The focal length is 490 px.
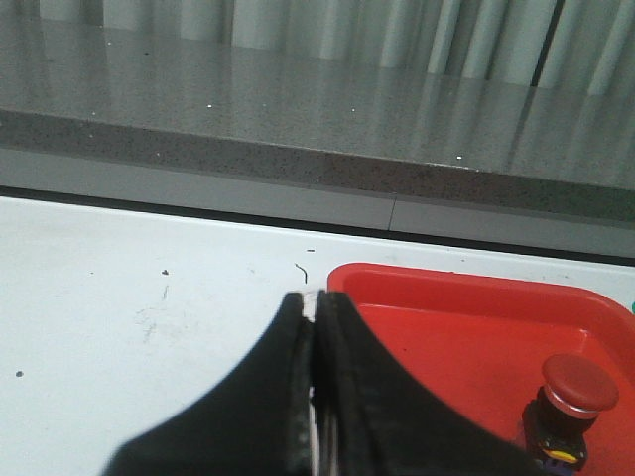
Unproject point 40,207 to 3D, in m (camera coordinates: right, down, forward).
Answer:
(-0.294, -0.009, 0.519)

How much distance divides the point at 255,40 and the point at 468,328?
2.831 ft

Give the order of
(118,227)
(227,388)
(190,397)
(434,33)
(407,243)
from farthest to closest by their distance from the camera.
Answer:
(434,33) > (407,243) > (118,227) > (190,397) > (227,388)

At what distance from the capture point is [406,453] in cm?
6.1

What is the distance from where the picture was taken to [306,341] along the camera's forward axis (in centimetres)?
10.4

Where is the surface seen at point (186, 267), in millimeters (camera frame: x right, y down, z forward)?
(-123, 48, 453)

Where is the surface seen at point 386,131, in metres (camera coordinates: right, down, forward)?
(0.085, -0.106, 0.611)

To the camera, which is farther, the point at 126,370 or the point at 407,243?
the point at 407,243

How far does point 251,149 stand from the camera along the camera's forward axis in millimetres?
509

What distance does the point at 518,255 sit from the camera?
0.564m

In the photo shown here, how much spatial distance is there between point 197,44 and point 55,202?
61.0 centimetres

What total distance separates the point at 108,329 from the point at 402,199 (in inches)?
12.63

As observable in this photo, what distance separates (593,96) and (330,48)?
1.976 feet

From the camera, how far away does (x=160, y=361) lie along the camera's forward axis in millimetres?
342

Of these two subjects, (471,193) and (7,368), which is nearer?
(7,368)

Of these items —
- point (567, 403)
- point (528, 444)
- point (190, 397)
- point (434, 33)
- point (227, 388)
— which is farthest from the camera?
point (434, 33)

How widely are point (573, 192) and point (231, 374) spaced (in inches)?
20.98

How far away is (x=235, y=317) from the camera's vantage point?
39.6 centimetres

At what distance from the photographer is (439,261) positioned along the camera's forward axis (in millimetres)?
526

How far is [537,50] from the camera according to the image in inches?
43.06

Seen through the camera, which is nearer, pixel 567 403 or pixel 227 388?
pixel 227 388

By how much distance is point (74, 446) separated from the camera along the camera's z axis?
0.904ft

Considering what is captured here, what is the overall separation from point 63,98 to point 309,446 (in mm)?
586
